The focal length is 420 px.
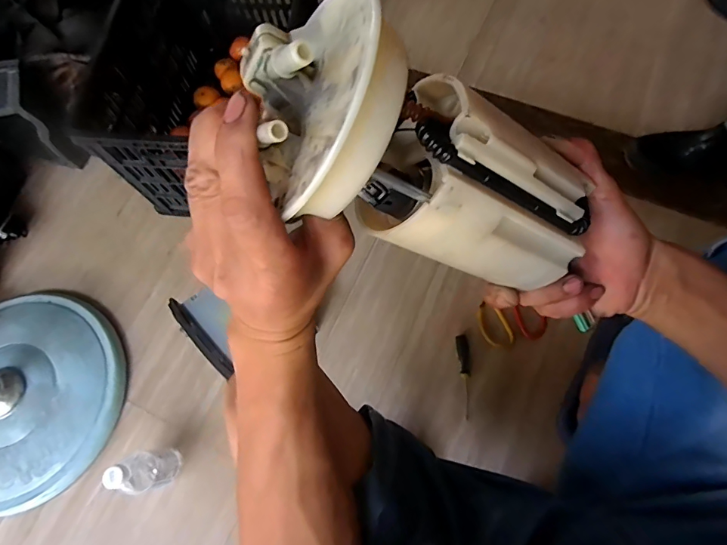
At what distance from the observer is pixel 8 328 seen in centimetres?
80.6

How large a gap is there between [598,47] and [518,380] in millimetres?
763

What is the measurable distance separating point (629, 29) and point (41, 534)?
1.540 metres

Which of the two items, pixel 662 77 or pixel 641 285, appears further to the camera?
pixel 662 77

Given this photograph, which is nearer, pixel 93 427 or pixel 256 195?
pixel 256 195

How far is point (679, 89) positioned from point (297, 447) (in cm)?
117.0

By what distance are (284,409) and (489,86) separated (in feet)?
3.177

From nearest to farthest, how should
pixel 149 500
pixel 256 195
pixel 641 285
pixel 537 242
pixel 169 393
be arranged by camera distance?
pixel 256 195 < pixel 537 242 < pixel 641 285 < pixel 149 500 < pixel 169 393

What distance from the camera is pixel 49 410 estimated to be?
74.4 centimetres

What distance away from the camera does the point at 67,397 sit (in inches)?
29.75

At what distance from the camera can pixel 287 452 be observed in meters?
0.273

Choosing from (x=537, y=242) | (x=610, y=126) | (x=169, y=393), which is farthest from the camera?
(x=610, y=126)

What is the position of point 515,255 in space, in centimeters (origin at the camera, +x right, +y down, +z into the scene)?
(9.3, -1.0, 25.8)

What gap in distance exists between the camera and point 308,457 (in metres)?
0.279

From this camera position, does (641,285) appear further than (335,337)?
No

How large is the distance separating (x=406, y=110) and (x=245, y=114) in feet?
0.326

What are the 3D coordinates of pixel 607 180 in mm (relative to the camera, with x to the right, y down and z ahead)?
(166, -63, 287)

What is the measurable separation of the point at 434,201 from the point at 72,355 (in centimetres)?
83.9

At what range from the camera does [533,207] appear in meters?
0.243

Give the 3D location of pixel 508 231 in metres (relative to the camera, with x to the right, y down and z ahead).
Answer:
(0.083, -0.024, 0.240)

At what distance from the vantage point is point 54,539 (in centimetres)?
72.2

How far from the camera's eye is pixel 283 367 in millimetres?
264

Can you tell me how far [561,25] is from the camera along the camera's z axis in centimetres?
97.7
